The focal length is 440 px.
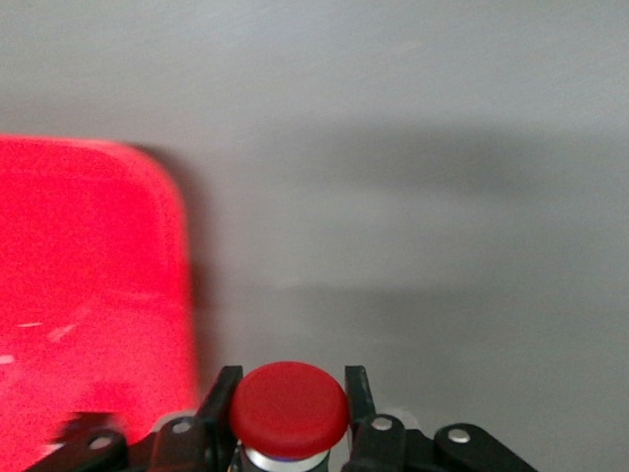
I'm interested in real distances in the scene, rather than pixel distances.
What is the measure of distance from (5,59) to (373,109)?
189 mm

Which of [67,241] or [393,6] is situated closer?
[393,6]

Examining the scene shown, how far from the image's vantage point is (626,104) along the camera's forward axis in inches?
8.46

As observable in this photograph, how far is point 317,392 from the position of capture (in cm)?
13.8

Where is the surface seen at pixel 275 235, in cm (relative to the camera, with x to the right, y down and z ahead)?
(-2.2, 0.0, 25.3)

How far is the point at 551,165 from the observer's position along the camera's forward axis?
0.748 ft

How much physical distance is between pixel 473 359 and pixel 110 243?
0.766ft

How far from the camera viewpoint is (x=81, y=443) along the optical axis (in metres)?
0.109

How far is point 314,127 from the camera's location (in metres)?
0.229

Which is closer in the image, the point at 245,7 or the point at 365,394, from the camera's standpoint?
the point at 365,394

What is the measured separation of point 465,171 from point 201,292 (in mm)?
169

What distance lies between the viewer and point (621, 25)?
20.2 cm

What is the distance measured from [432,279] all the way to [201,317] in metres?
0.144

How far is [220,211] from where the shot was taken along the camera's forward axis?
24.9 cm

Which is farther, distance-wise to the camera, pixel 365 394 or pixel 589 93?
pixel 589 93

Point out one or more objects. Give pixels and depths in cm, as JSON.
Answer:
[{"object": "red button", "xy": [290, 411], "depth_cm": 13.3}]

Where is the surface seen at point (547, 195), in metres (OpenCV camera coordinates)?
(0.126, -0.022, 0.234)

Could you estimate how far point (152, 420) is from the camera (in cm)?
30.9
